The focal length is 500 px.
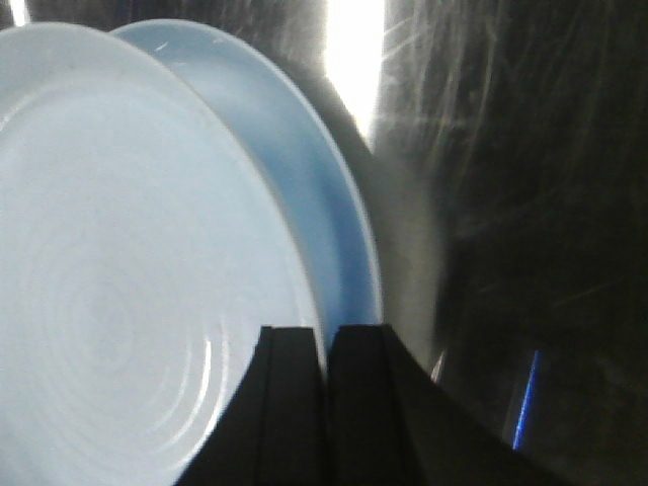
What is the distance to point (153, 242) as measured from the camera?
0.178 meters

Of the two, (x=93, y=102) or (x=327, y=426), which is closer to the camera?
(x=327, y=426)

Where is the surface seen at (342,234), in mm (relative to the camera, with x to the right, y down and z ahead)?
(6, 2, 150)

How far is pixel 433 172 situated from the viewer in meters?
0.143

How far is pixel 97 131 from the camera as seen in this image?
0.171 meters

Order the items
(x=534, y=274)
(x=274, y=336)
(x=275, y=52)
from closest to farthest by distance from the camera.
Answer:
(x=274, y=336) → (x=534, y=274) → (x=275, y=52)

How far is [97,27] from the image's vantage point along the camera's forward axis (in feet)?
0.682

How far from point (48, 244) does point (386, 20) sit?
0.490ft

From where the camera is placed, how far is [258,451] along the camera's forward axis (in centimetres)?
7.1

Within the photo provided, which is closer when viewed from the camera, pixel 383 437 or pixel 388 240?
pixel 383 437

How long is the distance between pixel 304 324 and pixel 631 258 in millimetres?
79

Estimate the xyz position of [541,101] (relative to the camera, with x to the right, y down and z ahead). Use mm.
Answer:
(55, -32, 128)

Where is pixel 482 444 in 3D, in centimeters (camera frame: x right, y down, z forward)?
(2.1, 3.0, 6.8)

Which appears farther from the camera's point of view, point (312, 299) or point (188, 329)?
point (188, 329)

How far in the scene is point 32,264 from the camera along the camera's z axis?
0.188 meters

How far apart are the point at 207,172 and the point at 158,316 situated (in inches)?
2.41

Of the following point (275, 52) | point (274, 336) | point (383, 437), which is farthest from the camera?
point (275, 52)

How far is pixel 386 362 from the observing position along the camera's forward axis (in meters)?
0.092

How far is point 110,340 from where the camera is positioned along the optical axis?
0.189 metres

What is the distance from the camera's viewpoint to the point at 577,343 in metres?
0.127

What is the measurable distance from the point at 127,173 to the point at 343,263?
8.7 centimetres

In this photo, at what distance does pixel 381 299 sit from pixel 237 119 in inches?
3.01

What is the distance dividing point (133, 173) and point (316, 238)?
72 millimetres
